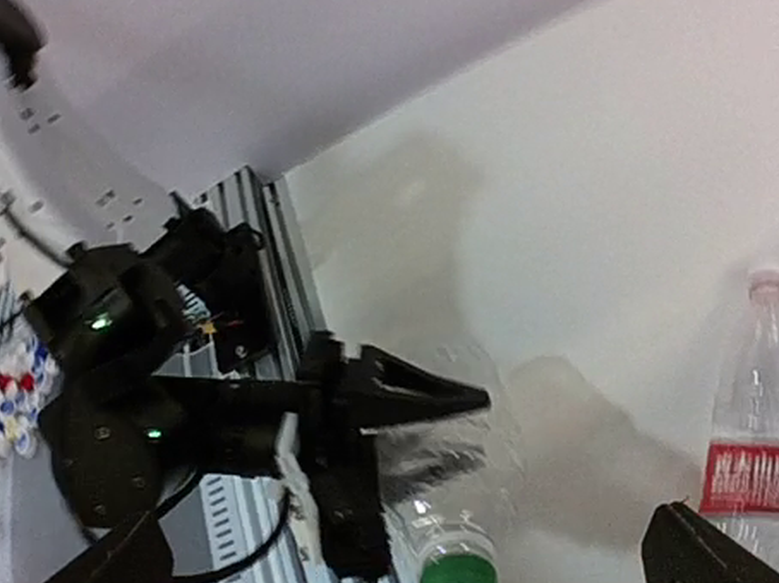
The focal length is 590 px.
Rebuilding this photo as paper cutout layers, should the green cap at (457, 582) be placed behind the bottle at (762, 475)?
no
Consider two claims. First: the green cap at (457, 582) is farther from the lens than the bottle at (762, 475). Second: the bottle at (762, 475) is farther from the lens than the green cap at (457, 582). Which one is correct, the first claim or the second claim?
the second claim
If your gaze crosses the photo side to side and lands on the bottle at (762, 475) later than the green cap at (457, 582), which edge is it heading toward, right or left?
right
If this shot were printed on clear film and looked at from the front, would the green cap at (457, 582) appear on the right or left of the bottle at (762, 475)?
left
